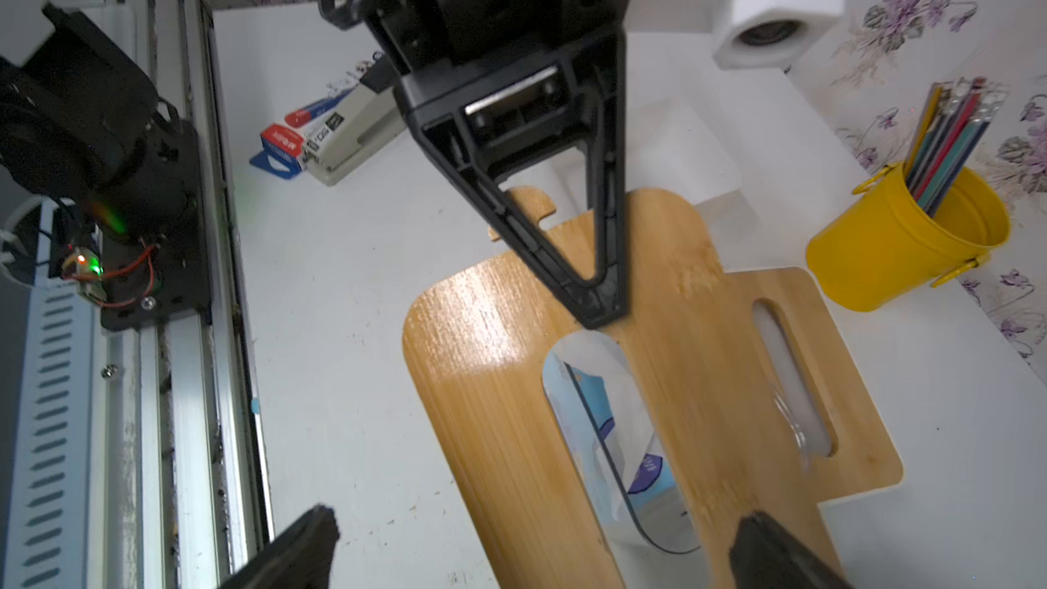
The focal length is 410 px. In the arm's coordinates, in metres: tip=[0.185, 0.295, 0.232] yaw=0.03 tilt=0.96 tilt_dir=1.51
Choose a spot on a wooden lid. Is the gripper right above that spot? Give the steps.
Wooden lid: at (507, 416)
Where the gripper would land: (507, 532)
Error right in the image ≈ -0.003 m
Error up in the image ≈ 0.032 m
Image right, in the arm's axes = (cos(yaw), sin(yaw)) = (cos(0.03), sin(0.03)) = (1.000, 0.030)
Image up, in the arm's axes = (-sin(yaw), cos(yaw)) = (-0.030, 1.000)
Move = error right × image right + error up × image up = -0.003 × (1.000, 0.030) + 0.032 × (-0.030, 1.000) = (-0.004, 0.032) m
Target = tip + move = (0.185, 0.295) + (-0.004, 0.032) = (0.181, 0.327) m
Length of the move = √((-0.004)² + 0.032²) = 0.032 m
Lined up (within 0.02 m)? 0.032 ≥ 0.02, so no
